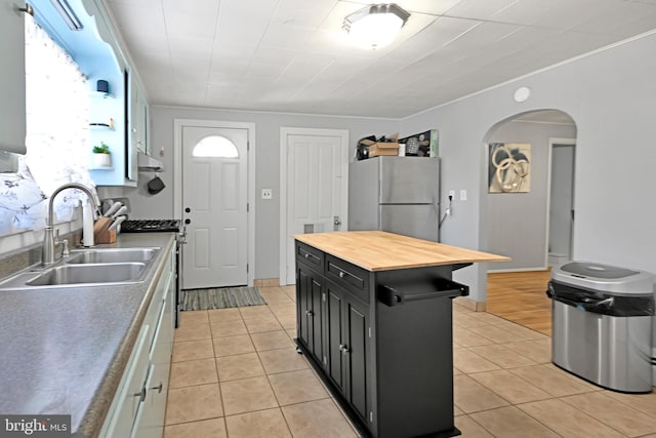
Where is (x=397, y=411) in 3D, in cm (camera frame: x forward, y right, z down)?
(197, 33, 93)

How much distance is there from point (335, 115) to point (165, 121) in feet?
7.19

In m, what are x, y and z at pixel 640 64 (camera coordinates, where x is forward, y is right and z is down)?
(2.75, 2.10, -1.04)

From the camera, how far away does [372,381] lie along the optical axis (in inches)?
77.5

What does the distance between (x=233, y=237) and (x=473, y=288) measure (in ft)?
9.84

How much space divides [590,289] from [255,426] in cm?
225

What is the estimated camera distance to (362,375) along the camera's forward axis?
2.09m

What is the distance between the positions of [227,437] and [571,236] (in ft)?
21.2

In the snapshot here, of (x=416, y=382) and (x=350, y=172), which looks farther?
(x=350, y=172)

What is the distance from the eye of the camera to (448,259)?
202 centimetres

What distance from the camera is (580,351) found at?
9.12 feet

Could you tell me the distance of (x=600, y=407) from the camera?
2.40m

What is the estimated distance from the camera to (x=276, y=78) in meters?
3.83

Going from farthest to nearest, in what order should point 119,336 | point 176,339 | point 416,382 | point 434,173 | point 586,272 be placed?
point 434,173 → point 176,339 → point 586,272 → point 416,382 → point 119,336

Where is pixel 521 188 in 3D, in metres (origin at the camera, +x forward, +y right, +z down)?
(6.23, 2.94, -0.47)

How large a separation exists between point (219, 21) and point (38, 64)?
1.06 metres

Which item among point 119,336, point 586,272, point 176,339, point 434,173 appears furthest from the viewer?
point 434,173

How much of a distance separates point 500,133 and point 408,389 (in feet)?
16.9

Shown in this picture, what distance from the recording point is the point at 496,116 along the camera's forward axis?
4.05m

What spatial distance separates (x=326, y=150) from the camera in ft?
18.4

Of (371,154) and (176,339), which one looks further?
(371,154)

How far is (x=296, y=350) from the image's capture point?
3258mm
